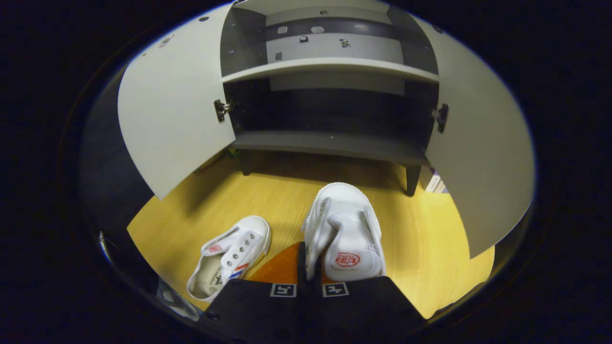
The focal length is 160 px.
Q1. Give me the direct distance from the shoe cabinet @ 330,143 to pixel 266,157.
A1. 28.5 cm

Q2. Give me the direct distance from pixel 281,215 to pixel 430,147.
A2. 35.2 cm

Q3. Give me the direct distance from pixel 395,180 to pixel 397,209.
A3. 11.6 cm

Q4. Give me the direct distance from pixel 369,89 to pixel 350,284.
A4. 59.7 cm

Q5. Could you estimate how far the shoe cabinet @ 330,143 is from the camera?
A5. The shoe cabinet @ 330,143 sits about 31.0 cm away.

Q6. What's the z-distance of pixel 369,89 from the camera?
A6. Roughly 43.2 cm.

